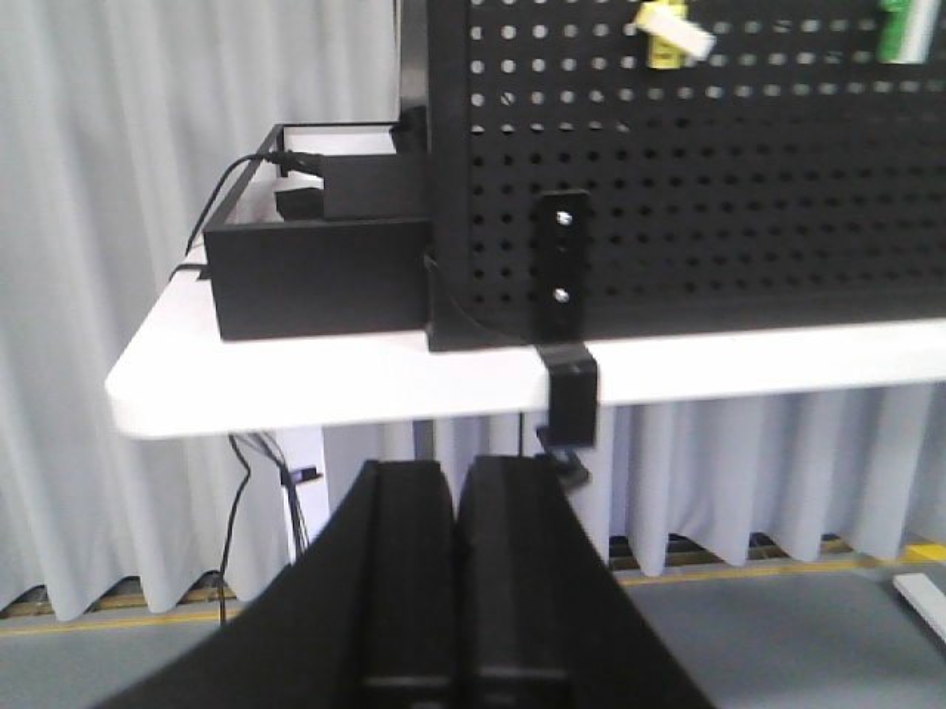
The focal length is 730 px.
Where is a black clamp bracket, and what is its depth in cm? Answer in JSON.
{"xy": [563, 213], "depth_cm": 40.1}
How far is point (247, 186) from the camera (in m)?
0.533
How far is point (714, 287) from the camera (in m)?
0.435
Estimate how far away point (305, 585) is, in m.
0.081
